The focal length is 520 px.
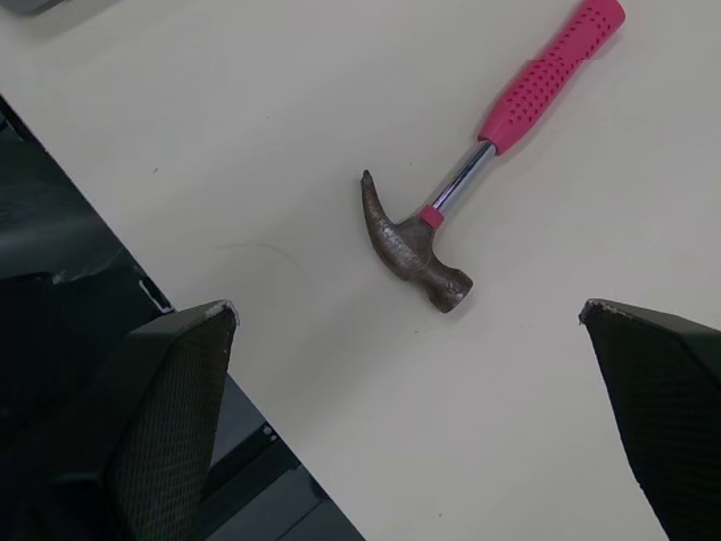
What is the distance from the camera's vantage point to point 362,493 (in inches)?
8.95

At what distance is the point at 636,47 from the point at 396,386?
0.695ft

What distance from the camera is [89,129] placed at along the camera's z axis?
23.8 cm

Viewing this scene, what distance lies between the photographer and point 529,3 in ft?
0.849

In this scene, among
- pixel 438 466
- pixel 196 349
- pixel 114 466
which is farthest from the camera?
pixel 438 466

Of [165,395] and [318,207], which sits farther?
[318,207]

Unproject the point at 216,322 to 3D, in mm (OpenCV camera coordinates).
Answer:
(-26, 10, 95)

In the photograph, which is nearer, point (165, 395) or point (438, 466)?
point (165, 395)

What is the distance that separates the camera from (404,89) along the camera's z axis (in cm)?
24.9

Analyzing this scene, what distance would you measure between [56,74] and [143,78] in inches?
1.53

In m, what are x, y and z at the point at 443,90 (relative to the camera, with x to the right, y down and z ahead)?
(0.041, -0.087, 0.250)

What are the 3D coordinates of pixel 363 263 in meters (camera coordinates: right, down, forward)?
(0.002, -0.003, 0.239)

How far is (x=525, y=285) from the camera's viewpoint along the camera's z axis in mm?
242

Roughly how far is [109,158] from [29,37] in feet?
0.218

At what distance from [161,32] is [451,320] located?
7.53 inches

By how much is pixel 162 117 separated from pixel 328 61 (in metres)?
0.082

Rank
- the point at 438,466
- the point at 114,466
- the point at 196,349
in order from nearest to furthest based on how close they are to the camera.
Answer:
the point at 114,466 → the point at 196,349 → the point at 438,466

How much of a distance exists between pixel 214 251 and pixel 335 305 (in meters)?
0.060

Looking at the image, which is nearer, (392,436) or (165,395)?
(165,395)

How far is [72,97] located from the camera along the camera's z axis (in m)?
0.238

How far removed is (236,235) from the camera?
238 mm

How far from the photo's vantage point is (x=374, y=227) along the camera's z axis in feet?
0.759

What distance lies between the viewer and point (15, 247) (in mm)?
355
